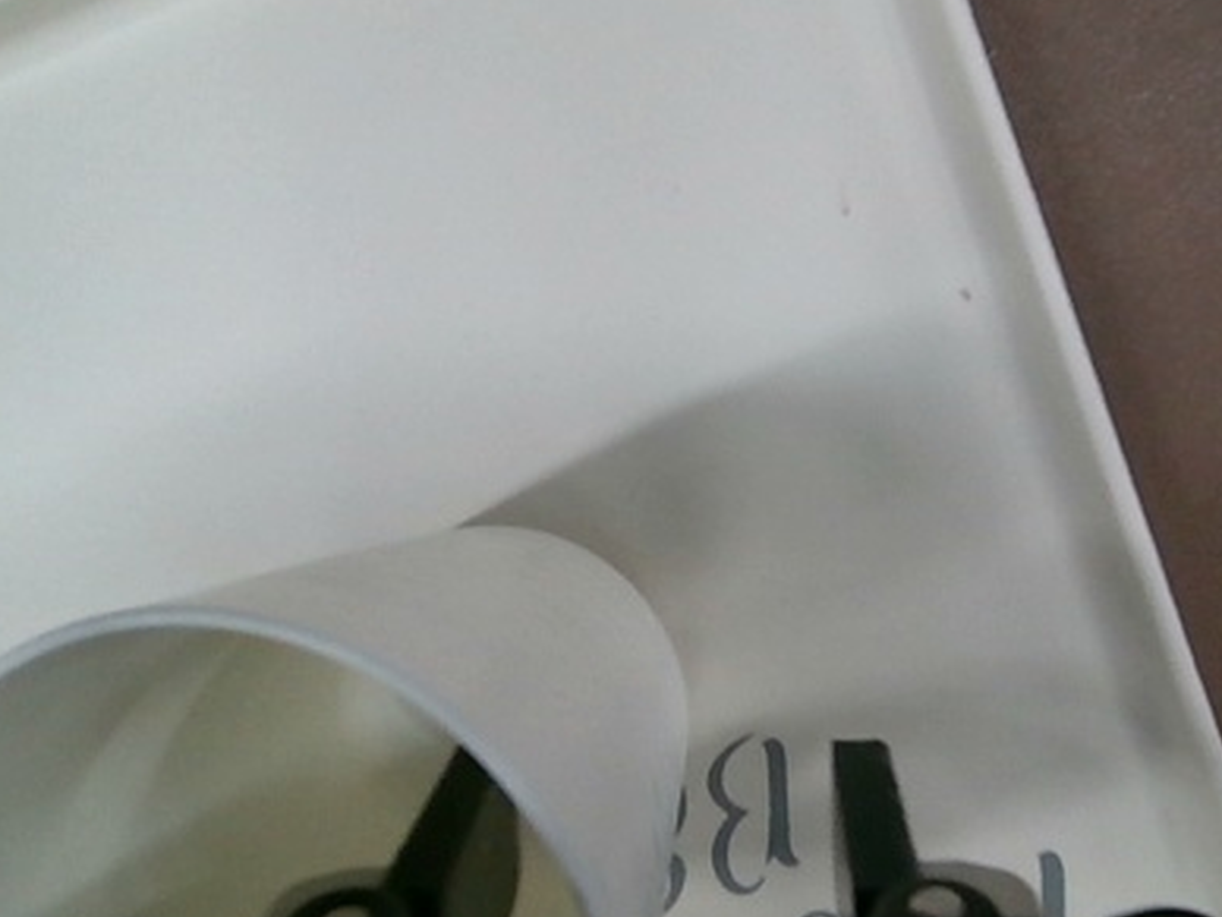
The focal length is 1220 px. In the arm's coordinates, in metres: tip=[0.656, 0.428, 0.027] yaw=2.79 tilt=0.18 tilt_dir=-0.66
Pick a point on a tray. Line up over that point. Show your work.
Tray: pixel (521, 165)
Spot straight below the gripper: (667, 801)
Gap right in the picture ≈ -0.026 m
Gap up in the picture ≈ 0.087 m
Picture right, in the arm's axes = (cos(yaw), sin(yaw)) = (cos(2.79), sin(2.79)) = (-0.939, 0.344)
Picture up, in the arm's axes = (-sin(yaw), cos(yaw)) = (-0.344, -0.939)
Move = gap right * picture right + gap up * picture up = -0.026 * (-0.939, 0.344) + 0.087 * (-0.344, -0.939) = (-0.006, -0.091) m
Goal = tip + move = (0.656, 0.428) + (-0.006, -0.091) = (0.650, 0.337) m
Distance to move = sqrt((-0.006)^2 + (-0.091)^2) = 0.091 m
Already lined up (within 0.02 m)? 0.091 >= 0.02, so no
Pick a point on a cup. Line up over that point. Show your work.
Cup: pixel (297, 701)
Spot straight below the gripper: (667, 801)
Gap right in the picture ≈ -0.058 m
Gap up in the picture ≈ 0.007 m
Picture right, in the arm's axes = (cos(yaw), sin(yaw)) = (cos(2.79), sin(2.79)) = (-0.939, 0.344)
Picture up, in the arm's axes = (-sin(yaw), cos(yaw)) = (-0.344, -0.939)
Move = gap right * picture right + gap up * picture up = -0.058 * (-0.939, 0.344) + 0.007 * (-0.344, -0.939) = (0.052, -0.027) m
Goal = tip + move = (0.656, 0.428) + (0.052, -0.027) = (0.708, 0.401) m
Distance to move = sqrt(0.052^2 + (-0.027)^2) = 0.059 m
Already lined up (within 0.02 m)? 0.059 >= 0.02, so no
